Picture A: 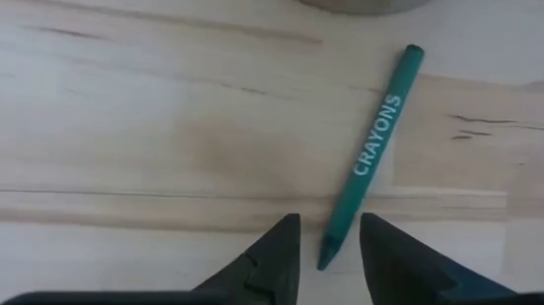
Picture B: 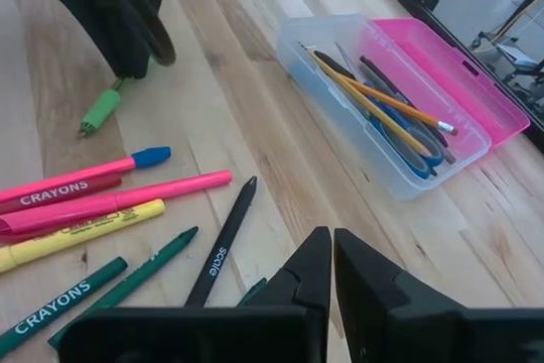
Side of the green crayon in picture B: left.
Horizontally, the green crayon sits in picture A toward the right.
